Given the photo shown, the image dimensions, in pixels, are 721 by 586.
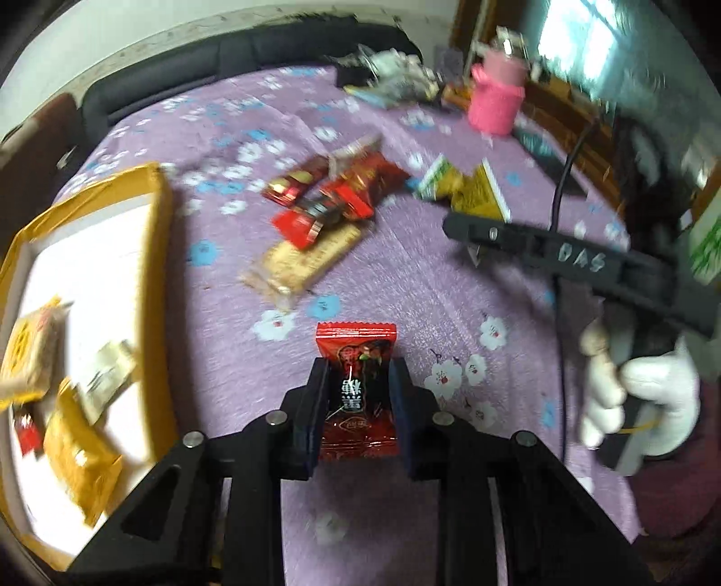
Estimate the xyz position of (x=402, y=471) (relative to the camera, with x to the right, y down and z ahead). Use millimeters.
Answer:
(23, 90, 121)

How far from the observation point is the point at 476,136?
0.33 meters

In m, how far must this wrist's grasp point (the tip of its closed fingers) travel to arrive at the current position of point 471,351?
0.08

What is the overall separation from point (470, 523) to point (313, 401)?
0.06 meters

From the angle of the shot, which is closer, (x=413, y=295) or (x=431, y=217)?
(x=413, y=295)

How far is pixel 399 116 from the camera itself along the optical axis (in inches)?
13.12

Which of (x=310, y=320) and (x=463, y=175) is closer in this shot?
(x=310, y=320)

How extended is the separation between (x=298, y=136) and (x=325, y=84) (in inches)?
10.04

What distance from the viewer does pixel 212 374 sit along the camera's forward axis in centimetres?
13.8

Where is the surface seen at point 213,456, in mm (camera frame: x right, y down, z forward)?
(-41, 45, 61)

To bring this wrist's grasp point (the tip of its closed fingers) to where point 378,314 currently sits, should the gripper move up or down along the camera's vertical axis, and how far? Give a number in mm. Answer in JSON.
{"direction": "up", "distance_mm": 24}

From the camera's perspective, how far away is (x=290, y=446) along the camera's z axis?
70 millimetres

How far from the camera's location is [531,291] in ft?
0.63

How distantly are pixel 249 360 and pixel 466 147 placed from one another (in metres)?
0.34

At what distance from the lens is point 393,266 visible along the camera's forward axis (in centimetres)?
19.0

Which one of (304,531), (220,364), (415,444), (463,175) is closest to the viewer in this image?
(415,444)

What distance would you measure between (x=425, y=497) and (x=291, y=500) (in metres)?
0.07

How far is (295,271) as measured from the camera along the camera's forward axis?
169 mm

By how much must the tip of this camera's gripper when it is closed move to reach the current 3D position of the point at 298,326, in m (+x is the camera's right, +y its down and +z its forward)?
(-0.034, -0.018, 0.029)

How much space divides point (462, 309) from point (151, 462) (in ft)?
0.64

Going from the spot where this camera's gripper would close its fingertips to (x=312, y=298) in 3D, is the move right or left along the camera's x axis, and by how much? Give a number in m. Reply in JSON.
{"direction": "left", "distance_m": 0.028}

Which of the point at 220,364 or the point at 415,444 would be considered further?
the point at 220,364

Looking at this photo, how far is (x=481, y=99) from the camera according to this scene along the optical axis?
12.07 inches

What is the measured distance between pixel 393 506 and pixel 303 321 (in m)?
0.12

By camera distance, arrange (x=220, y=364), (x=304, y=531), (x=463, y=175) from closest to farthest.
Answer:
(x=304, y=531), (x=220, y=364), (x=463, y=175)

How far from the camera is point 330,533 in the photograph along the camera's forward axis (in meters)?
0.10

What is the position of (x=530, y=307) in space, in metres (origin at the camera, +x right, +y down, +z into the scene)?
(0.132, 0.008, 0.183)
